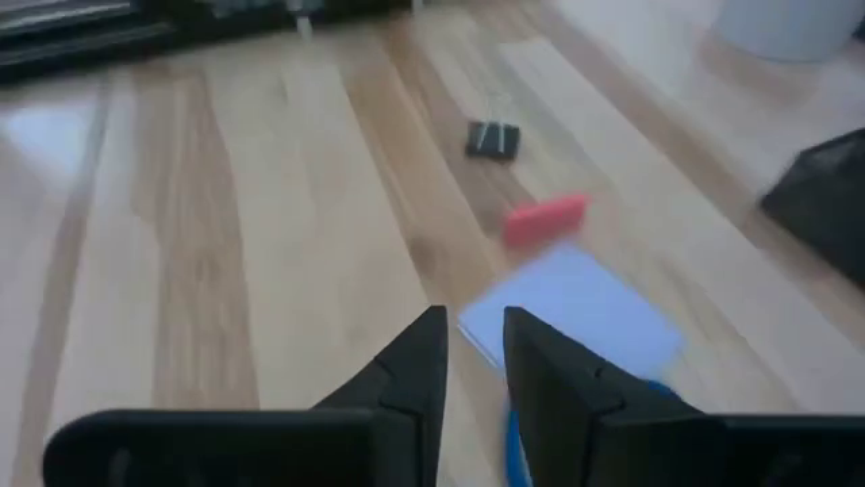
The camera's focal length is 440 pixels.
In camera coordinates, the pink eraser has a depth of 23.5cm.
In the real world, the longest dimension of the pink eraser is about 4.6cm.
